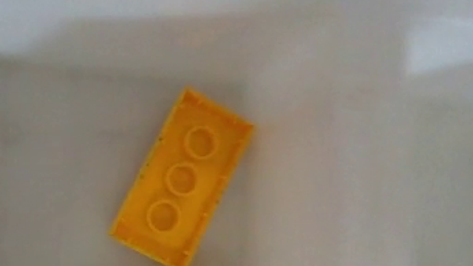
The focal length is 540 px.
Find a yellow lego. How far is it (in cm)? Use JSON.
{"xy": [163, 217], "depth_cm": 20.2}
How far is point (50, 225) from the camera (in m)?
0.20
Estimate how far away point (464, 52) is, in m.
0.18
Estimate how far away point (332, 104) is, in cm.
15.7
